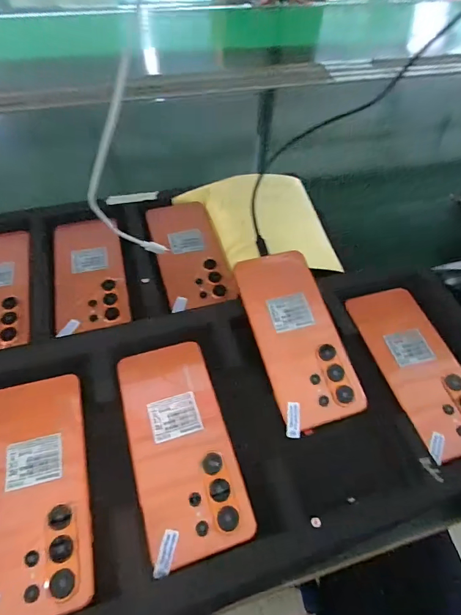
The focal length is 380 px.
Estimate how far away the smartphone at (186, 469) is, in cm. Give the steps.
Edge pixels: (155, 349), (207, 557)
Real span parallel to the image plane ~ 17.6 cm
Span in the image = sqrt((207 - 155)**2 + (557 - 349)**2) = 214 px
Depth = focal length * real span / span in the image = 380 * 17.6 / 214 = 31.3 cm
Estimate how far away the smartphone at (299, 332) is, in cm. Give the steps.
Edge pixels: (265, 256), (330, 423)
Real span parallel to the image plane ~ 16.8 cm
Span in the image = sqrt((330 - 265)**2 + (423 - 256)**2) = 179 px
Depth = focal length * real span / span in the image = 380 * 16.8 / 179 = 35.7 cm
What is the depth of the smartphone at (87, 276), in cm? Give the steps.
Edge pixels: (92, 219), (92, 330)
Real span parallel to the image plane ~ 13.0 cm
Span in the image = 330 - 219 = 111 px
Depth = focal length * real span / span in the image = 380 * 13.0 / 111 = 44.5 cm
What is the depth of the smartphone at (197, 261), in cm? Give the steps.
Edge pixels: (176, 204), (204, 306)
Real span parallel to the image plane ~ 13.1 cm
Span in the image = sqrt((204 - 176)**2 + (306 - 204)**2) = 106 px
Depth = focal length * real span / span in the image = 380 * 13.1 / 106 = 47.0 cm
